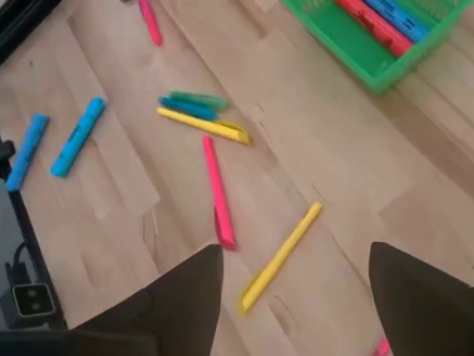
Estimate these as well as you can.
On the image's horizontal axis, does the red marker at <394, 41> fall left or right of the yellow marker at <264, 277>?
=> right
To reach the red marker at <394, 41>, which way would the pink marker at <222, 221> need to slide across the image, right or left?
=> right
Should the gripper go down or up in the frame to narrow its gap to the red marker at <394, 41>?
=> up
For the pink marker at <222, 221> to reach the red marker at <394, 41>, which vertical direction in the image does it need to move?
=> up
